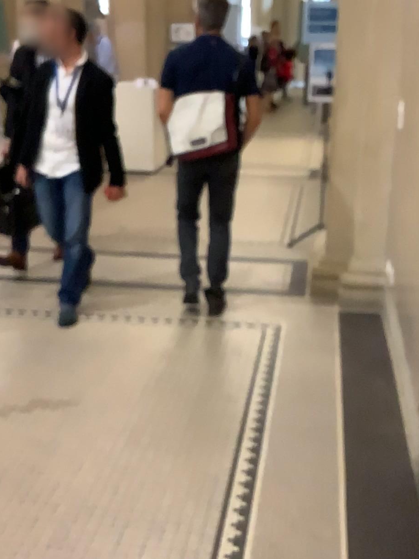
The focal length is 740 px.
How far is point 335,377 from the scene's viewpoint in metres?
3.57

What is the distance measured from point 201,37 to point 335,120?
1.04m

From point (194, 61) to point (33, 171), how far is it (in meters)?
1.20

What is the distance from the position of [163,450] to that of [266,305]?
5.73 feet

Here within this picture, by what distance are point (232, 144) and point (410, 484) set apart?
214 cm

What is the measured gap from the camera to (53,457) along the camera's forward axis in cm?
289

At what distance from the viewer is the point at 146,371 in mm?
3626

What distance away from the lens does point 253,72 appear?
4.07 m

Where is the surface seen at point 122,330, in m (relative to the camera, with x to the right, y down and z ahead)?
(-0.48, 0.28, 4.13)

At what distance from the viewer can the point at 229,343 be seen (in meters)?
3.96

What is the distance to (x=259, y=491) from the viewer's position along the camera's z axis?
8.79ft

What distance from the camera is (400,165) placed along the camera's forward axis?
391cm

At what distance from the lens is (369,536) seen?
2.42m

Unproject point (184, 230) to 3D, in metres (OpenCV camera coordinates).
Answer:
(-0.15, -0.29, 4.34)

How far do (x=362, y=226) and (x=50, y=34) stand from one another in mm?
2105

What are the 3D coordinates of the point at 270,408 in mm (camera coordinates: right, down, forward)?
(268, 570, 3273)

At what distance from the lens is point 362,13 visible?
4.19 meters
